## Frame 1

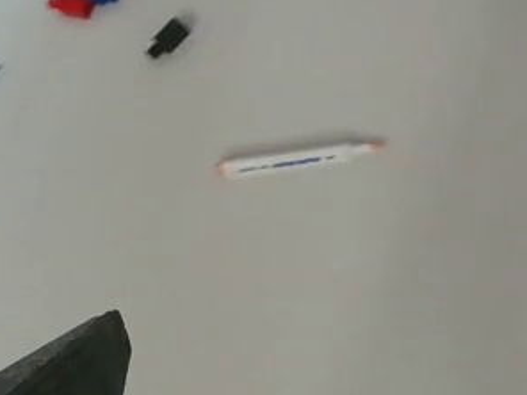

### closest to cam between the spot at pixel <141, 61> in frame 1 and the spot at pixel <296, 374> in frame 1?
spot at pixel <296, 374> in frame 1

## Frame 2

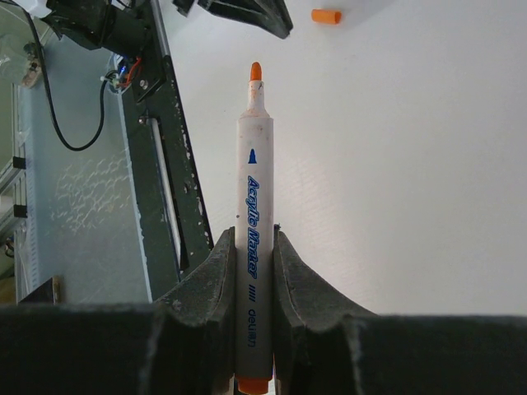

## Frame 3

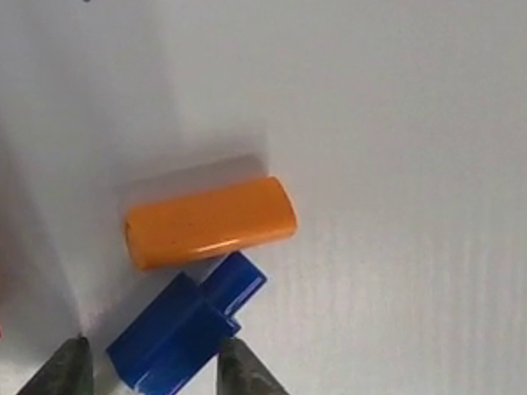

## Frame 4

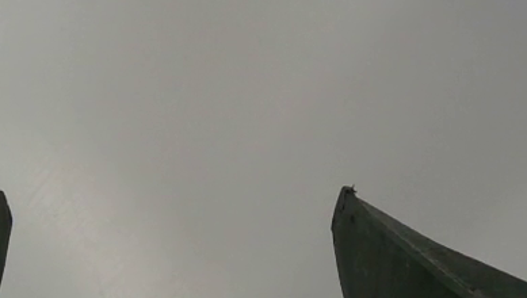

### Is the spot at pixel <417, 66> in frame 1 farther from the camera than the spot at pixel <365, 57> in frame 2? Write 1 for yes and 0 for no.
1

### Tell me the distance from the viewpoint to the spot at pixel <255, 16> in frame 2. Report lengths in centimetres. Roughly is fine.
32

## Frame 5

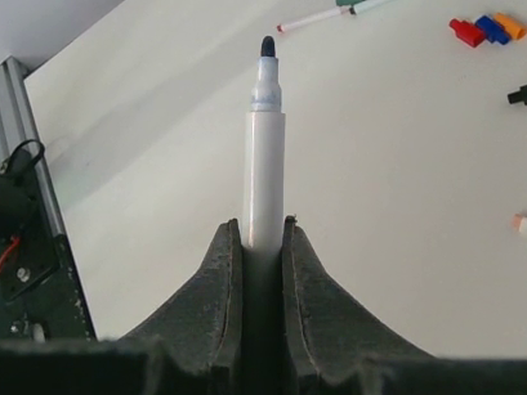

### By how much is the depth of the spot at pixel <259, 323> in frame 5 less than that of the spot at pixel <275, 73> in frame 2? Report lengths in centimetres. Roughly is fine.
29

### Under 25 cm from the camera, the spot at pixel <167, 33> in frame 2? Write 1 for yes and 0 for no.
0

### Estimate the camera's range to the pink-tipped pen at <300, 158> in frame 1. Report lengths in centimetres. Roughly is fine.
51

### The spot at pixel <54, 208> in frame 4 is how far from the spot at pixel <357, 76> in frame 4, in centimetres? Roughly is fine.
23

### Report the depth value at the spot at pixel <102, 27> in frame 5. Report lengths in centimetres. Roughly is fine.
76

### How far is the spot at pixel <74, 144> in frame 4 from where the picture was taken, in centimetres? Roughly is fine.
41

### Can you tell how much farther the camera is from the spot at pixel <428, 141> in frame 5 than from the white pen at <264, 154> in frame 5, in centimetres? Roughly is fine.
34

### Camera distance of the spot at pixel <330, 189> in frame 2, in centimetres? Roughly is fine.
34

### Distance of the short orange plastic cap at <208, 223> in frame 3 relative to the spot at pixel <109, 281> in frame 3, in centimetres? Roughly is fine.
2

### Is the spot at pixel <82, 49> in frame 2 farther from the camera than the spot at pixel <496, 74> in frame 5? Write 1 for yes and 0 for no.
1

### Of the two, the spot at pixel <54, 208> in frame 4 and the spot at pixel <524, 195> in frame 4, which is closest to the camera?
spot at pixel <524, 195> in frame 4

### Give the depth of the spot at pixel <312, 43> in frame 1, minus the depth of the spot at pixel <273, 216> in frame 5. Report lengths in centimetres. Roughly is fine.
41

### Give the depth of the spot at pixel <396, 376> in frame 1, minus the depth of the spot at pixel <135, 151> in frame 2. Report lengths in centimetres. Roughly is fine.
-9

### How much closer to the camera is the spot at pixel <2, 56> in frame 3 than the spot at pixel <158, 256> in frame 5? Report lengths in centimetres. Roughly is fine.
42

